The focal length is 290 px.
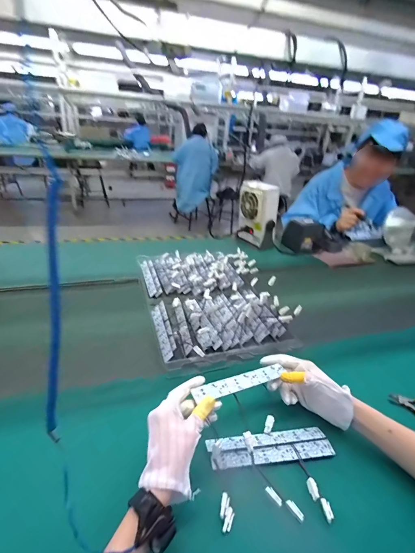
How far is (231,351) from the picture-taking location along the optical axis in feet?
2.05

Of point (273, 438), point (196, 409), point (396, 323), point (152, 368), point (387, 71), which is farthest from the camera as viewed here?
point (396, 323)

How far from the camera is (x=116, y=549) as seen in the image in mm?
281

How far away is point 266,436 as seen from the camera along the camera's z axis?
1.513 feet

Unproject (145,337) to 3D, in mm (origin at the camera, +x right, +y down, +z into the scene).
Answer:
(-152, 149, 707)

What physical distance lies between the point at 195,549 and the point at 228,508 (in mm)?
62

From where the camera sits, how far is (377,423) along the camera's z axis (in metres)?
0.44

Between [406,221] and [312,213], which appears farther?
[312,213]

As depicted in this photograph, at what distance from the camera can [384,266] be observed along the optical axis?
1.14 metres

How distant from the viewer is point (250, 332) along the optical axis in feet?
2.18

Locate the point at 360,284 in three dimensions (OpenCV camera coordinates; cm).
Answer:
(58.1, 3.0, 109.8)

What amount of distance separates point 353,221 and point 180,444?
3.909ft

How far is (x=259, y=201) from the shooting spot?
1.10m

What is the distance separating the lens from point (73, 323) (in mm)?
665

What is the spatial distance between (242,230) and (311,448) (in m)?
0.93

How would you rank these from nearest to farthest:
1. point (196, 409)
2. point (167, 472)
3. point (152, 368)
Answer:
point (167, 472) < point (196, 409) < point (152, 368)

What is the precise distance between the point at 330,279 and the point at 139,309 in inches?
29.30

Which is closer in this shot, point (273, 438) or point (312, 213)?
point (273, 438)

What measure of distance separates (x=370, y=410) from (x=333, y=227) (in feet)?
3.32

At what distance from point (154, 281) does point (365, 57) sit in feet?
2.64

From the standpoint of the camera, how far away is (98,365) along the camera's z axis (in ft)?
2.10

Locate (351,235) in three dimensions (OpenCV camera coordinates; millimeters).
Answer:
(709, -202, 1420)

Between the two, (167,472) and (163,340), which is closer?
(167,472)
